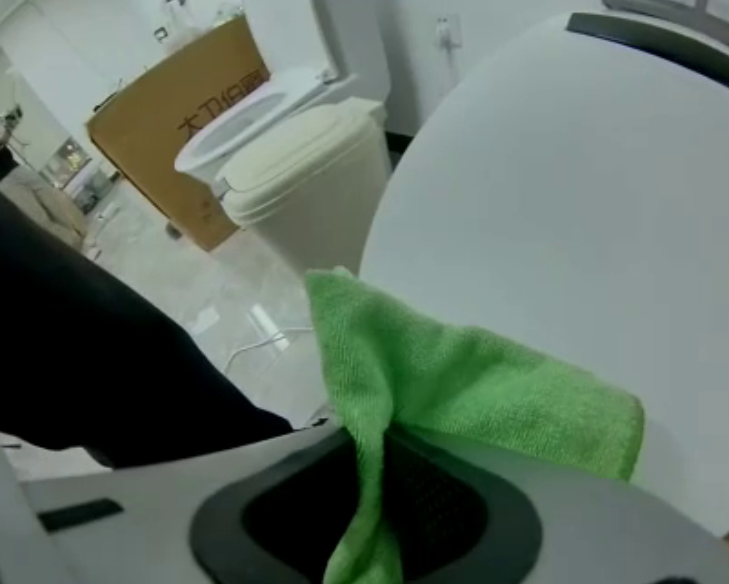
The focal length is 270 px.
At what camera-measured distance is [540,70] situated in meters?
0.191

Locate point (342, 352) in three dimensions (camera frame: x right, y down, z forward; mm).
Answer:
(-9, 24, 107)

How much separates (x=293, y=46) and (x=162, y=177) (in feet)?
1.957

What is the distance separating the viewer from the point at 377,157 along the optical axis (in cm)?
43.1

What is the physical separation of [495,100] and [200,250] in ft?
3.848

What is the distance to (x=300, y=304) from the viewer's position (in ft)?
2.470

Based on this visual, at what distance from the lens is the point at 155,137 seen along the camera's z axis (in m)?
0.703

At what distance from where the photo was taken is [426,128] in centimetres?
20.9

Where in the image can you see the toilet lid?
[635,202]

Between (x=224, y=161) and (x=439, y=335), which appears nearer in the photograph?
(x=439, y=335)

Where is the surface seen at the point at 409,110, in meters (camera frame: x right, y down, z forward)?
(0.143, -0.594, 0.795)

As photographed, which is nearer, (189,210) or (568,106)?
(568,106)

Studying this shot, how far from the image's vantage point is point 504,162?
0.531 feet

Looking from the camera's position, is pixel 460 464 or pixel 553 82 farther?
pixel 553 82

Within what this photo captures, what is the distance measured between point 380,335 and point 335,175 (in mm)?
348

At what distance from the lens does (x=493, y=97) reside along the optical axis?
0.196 m

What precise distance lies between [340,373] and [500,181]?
0.494 feet

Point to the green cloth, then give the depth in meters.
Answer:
(475, 384), 0.107 meters

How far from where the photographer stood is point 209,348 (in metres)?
0.780
